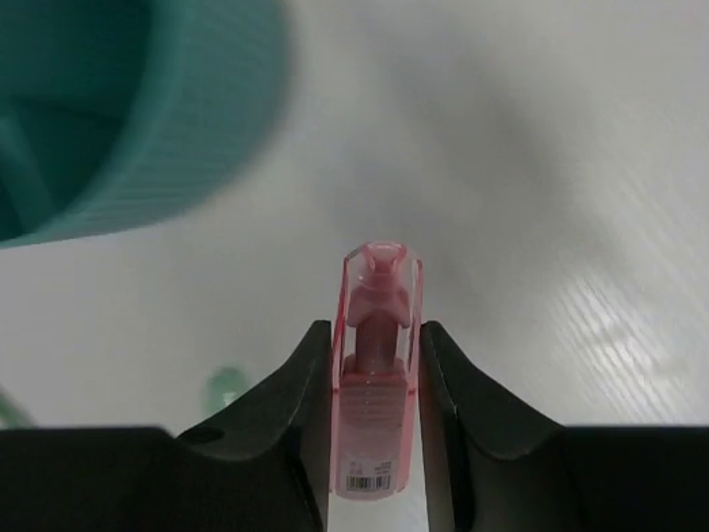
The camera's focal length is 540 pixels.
- Is the spot at pixel (303, 204) set back farther from the camera than the spot at pixel (617, 506)?
= yes
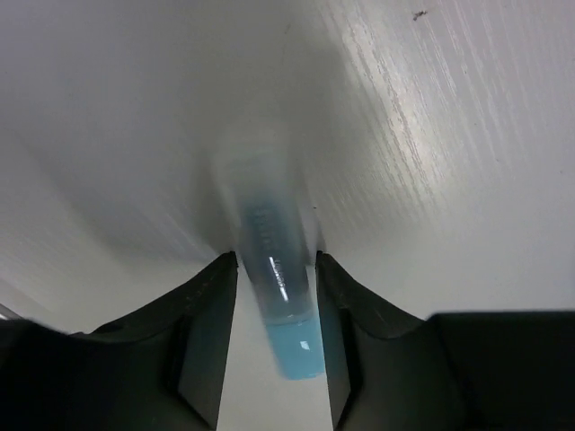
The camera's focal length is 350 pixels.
- Is the spot at pixel (24, 268) set back farther from the camera than the spot at pixel (343, 362)?
= yes
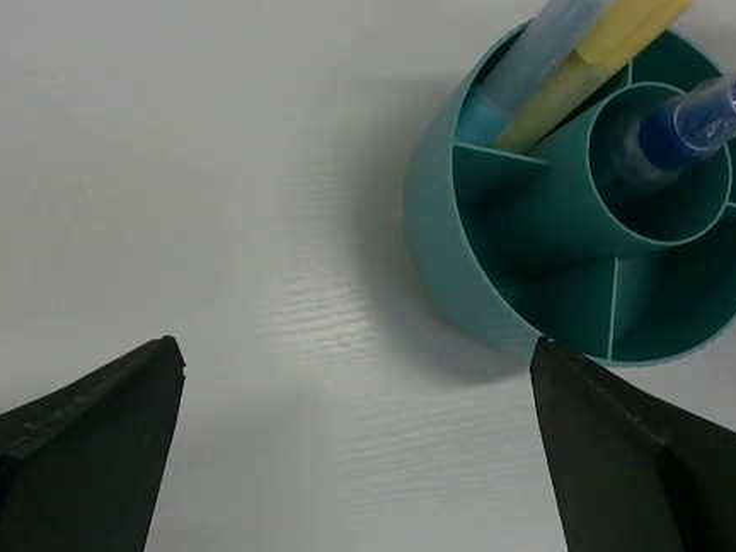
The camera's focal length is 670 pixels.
- Is the spot at pixel (399, 428) set back farther from the camera than the spot at pixel (600, 338)?
= yes
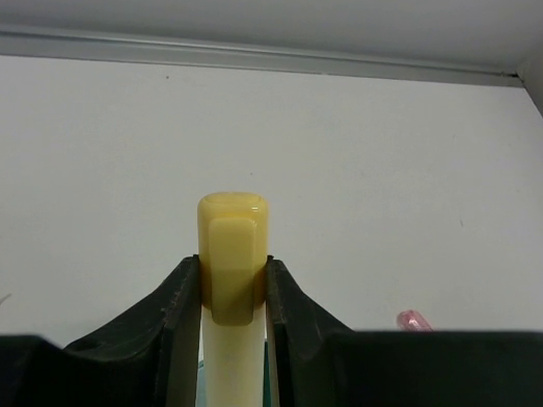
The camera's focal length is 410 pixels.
- Is the spot at pixel (316, 259) set back farther from the camera than the spot at pixel (154, 351)?
= yes
